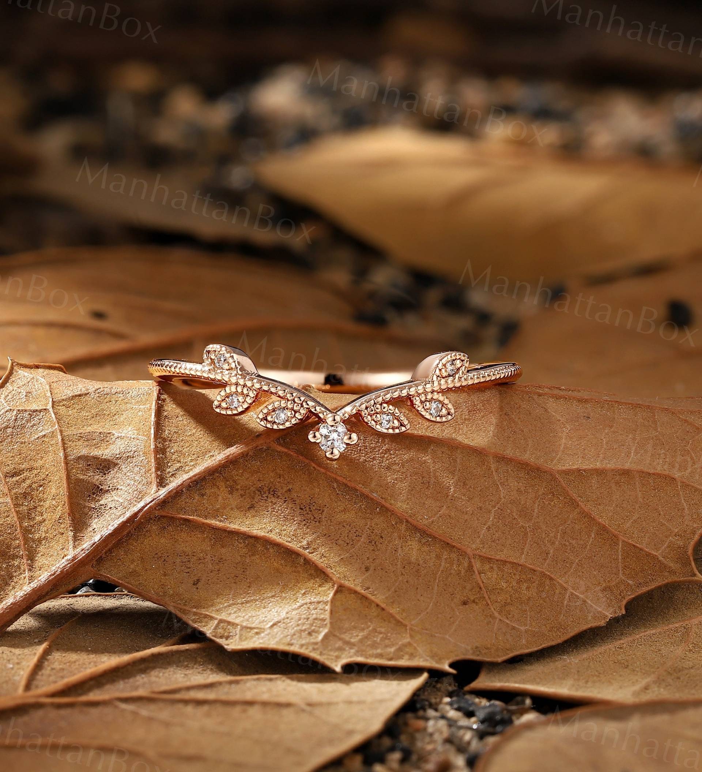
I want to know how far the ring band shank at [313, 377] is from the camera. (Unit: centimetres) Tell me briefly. 6.7 cm from the camera.
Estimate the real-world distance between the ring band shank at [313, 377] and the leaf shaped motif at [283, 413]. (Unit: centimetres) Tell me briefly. Approximately 1.4 cm.
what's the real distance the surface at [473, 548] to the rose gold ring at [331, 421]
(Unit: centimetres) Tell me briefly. 1.0 cm or so.
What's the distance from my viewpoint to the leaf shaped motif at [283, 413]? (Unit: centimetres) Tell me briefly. 5.4 cm.
